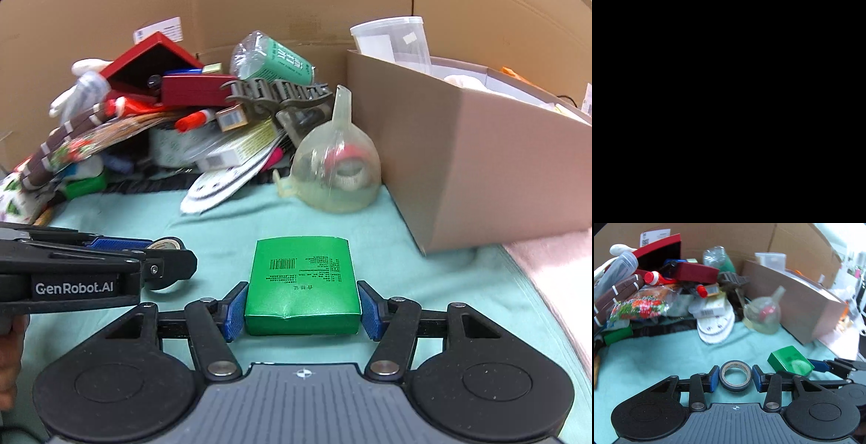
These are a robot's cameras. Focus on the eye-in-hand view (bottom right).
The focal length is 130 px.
Input: More than 41 cm between the camera and point x=670, y=360?
Output: nope
Input: When you look at this picture and think about how far things are from the camera, which would you say is nearer, the glue stick at x=701, y=290 or the flowered packet at x=638, y=306?
Output: the flowered packet
Input: How much distance separates the camera from the teal cloth at x=662, y=355?
Output: 17.1 cm
Input: Which one is deeper in the image, point x=812, y=270 or the green box at x=789, y=360?
Output: point x=812, y=270
Input: What's the camera's distance to point x=796, y=249?
Output: 44.6 cm
Input: Tell me the distance between the flowered packet at x=638, y=306 and the green box at x=789, y=360.
Output: 21.5 cm
